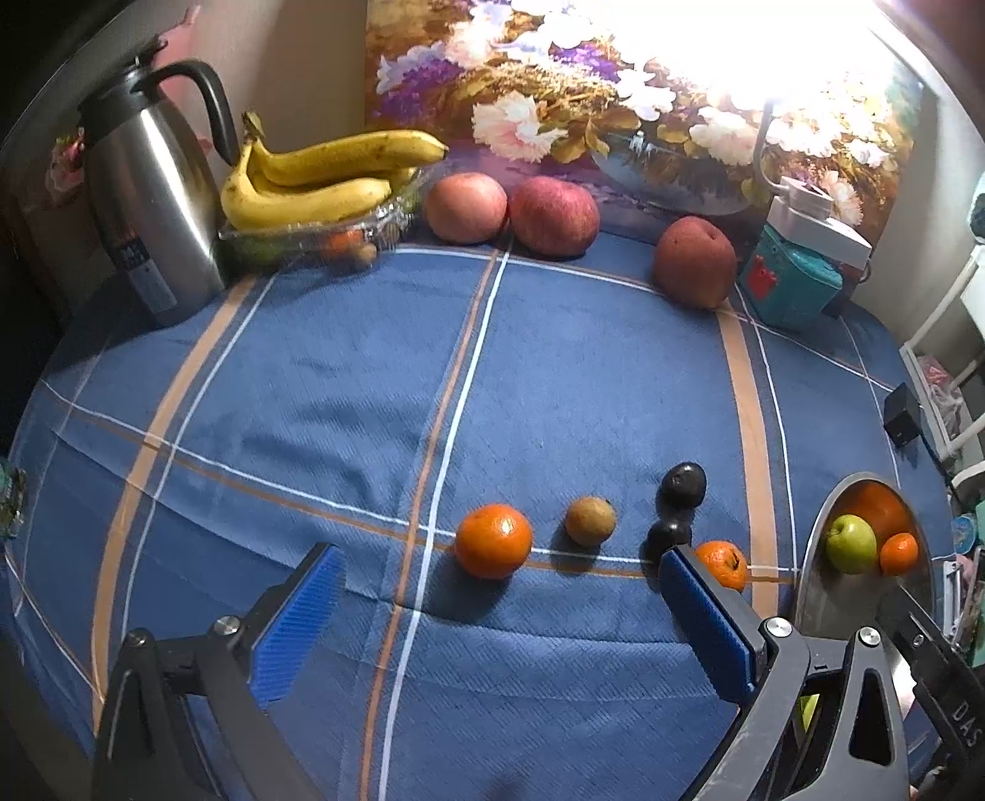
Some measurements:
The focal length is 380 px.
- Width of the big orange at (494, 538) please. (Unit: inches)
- about 1.5 in
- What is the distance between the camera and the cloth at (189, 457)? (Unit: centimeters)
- about 19.7 cm
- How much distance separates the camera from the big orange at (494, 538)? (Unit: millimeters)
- about 162 mm
